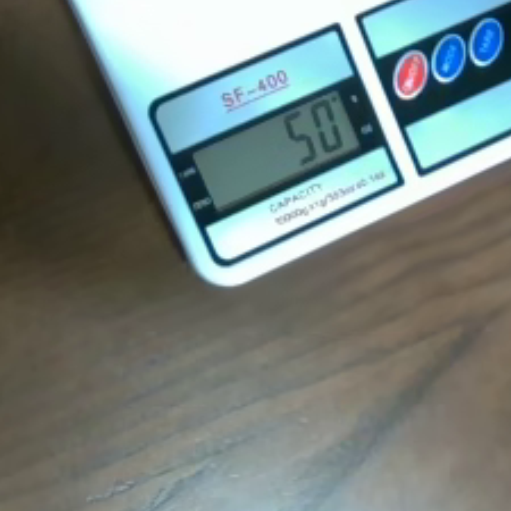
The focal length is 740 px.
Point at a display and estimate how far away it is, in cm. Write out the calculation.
Position in the image: (298, 141)
Opposite edges: (205, 182), (348, 118)
Apparent span = sqrt((348 - 205)**2 + (182 - 118)**2) = 157 px
Real span ~ 5.0 cm
Depth = focal length * real span / apparent span = 740 * 5.0 / 157 = 23.6 cm
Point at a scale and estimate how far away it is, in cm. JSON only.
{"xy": [334, 35], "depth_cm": 23.2}
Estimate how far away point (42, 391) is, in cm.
23.5
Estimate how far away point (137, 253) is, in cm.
24.2
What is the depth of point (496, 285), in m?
0.256
